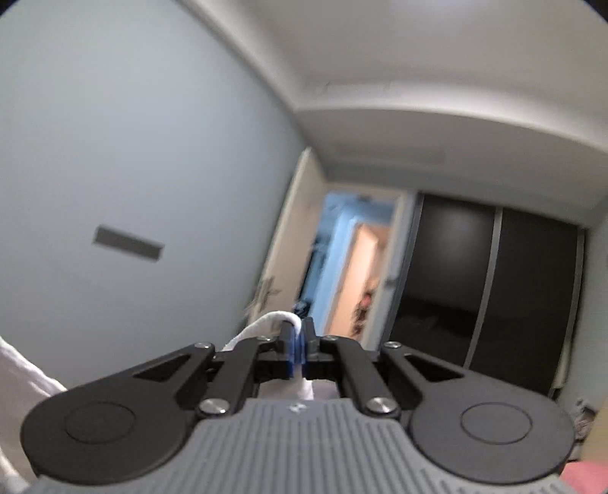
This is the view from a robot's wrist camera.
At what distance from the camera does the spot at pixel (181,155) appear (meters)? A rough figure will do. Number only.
1.32
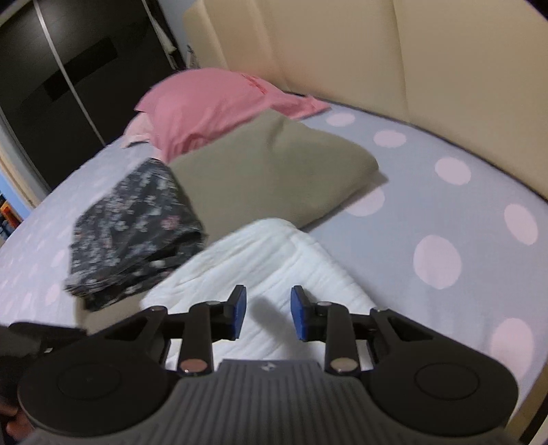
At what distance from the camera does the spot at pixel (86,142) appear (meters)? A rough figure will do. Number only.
1.68
